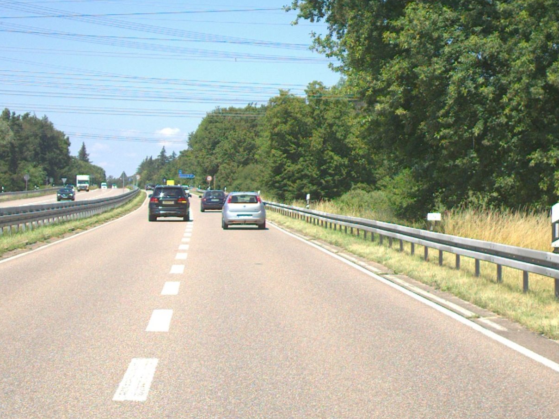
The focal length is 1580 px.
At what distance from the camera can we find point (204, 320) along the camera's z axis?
18.7m

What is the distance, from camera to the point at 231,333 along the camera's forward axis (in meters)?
17.1

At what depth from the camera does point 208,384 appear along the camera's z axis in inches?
494

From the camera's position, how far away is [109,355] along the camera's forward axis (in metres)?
14.7

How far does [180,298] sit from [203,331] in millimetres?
5130

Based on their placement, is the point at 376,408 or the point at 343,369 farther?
the point at 343,369

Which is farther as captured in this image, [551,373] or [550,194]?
[550,194]

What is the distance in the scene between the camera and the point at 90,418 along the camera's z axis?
34.7ft

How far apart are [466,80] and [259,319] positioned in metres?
22.3

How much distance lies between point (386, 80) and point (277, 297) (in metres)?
21.8

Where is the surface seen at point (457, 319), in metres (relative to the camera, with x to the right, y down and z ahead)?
(2.12, 1.32, 18.97)

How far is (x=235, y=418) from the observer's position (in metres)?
10.7

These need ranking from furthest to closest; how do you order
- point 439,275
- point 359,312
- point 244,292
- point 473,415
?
1. point 439,275
2. point 244,292
3. point 359,312
4. point 473,415

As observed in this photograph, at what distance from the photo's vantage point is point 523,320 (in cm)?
1885

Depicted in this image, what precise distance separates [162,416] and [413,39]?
107 ft

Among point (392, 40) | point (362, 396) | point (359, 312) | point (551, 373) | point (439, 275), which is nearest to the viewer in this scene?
point (362, 396)

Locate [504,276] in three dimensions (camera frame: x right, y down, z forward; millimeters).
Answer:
(3730, 1106, 26327)

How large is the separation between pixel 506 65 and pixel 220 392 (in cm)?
3369

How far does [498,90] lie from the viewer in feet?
131

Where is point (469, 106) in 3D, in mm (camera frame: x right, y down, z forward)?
(4900, -2651, 40952)

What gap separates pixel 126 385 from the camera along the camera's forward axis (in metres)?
12.4

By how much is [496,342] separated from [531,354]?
1.21 meters
